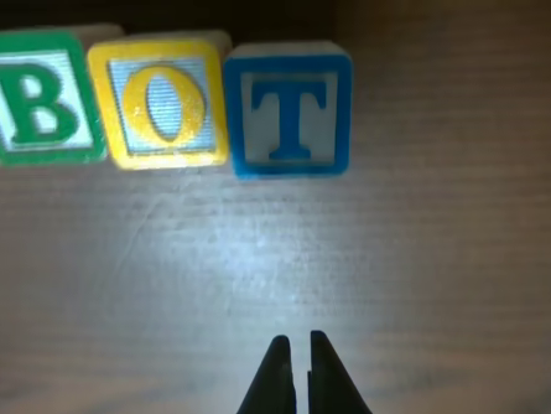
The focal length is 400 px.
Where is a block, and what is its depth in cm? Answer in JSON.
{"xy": [287, 79], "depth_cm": 9.3}
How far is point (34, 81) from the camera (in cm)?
9.2
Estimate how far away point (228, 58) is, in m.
0.091
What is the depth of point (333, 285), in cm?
15.9
